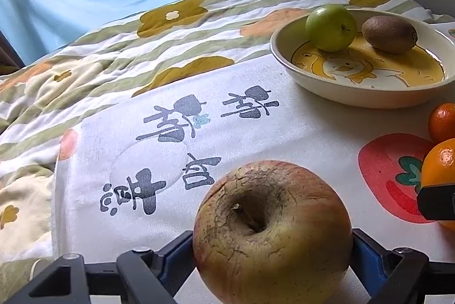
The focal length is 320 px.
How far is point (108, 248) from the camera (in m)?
0.192
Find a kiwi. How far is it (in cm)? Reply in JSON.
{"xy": [389, 34], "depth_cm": 31.5}
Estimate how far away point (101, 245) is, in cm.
19.4
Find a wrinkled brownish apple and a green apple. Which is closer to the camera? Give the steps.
Wrinkled brownish apple: pixel (272, 230), depth: about 11.9 cm
Green apple: pixel (332, 27), depth: about 31.2 cm
Depths: 11.9 < 31.2
Closer to the camera: wrinkled brownish apple
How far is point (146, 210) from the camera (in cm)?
21.5
